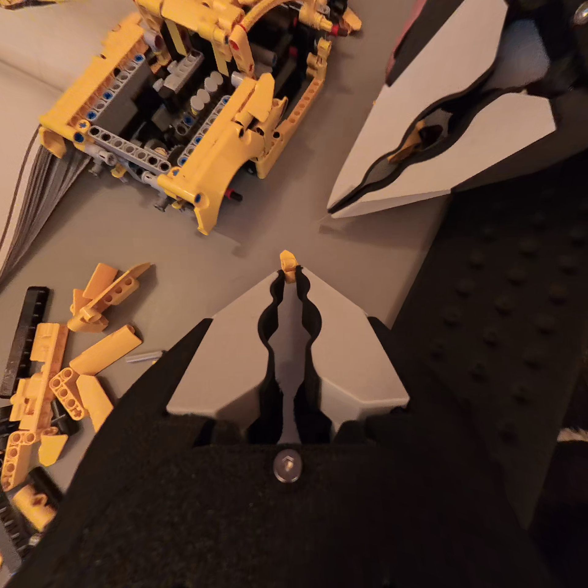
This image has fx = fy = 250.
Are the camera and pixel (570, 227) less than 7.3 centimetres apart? No
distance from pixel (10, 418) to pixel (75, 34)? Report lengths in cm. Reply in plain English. The Euclidean distance from pixel (10, 418) to pixel (75, 34) measures 26.1 centimetres.
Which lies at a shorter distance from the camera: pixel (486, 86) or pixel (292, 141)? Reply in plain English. Of pixel (486, 86) and pixel (292, 141), nearest the camera position is pixel (486, 86).
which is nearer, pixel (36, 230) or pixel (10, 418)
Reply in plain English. Of pixel (36, 230) and pixel (10, 418), the lower depth value goes to pixel (10, 418).
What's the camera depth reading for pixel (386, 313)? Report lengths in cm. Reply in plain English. The range from the camera to pixel (386, 313) is 17.2 centimetres.
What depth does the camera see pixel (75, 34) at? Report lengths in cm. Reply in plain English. The image puts pixel (75, 34) at a depth of 17.5 centimetres.
